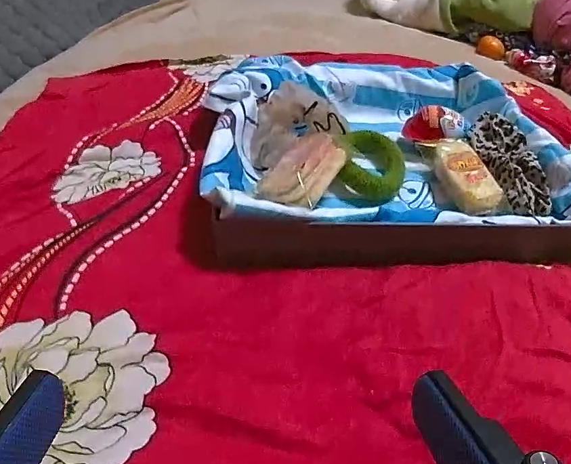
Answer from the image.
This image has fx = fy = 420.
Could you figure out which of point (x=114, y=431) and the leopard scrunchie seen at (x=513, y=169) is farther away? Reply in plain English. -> the leopard scrunchie seen at (x=513, y=169)
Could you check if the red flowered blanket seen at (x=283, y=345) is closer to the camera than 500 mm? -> Yes
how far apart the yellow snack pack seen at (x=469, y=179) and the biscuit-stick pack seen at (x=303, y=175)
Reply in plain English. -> 143 mm
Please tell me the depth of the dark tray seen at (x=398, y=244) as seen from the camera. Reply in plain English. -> About 271 mm.
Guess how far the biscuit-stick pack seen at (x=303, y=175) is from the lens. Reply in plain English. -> Looks like 279 mm.
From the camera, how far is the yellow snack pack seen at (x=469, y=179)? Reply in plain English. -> 316 mm, roughly.
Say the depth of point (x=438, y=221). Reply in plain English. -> Maybe 270 mm.
